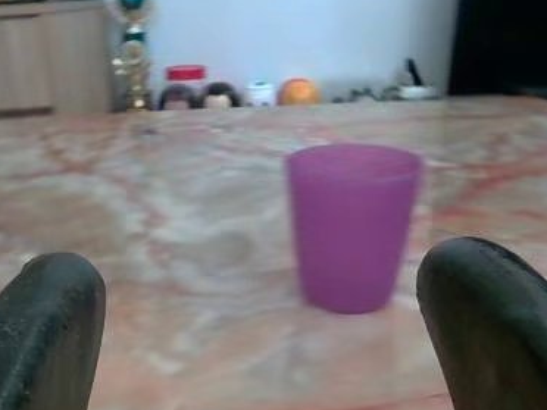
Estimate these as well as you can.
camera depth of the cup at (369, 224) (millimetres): 300
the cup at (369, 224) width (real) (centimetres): 5.9
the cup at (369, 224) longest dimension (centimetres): 9.6
